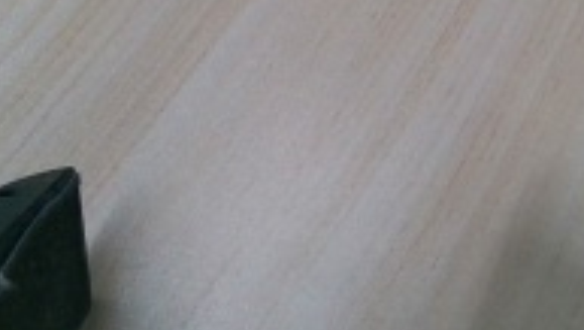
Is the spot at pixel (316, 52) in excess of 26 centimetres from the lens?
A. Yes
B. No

B.

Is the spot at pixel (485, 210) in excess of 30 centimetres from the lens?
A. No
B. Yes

A.

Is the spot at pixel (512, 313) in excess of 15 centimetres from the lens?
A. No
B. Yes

A.

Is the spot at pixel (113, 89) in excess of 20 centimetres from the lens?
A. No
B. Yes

A.

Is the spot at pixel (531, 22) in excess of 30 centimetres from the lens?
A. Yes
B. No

B.

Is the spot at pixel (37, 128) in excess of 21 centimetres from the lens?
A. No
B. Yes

A.

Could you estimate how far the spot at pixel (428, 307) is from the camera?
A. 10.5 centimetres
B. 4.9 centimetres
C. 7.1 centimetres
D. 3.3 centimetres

A.

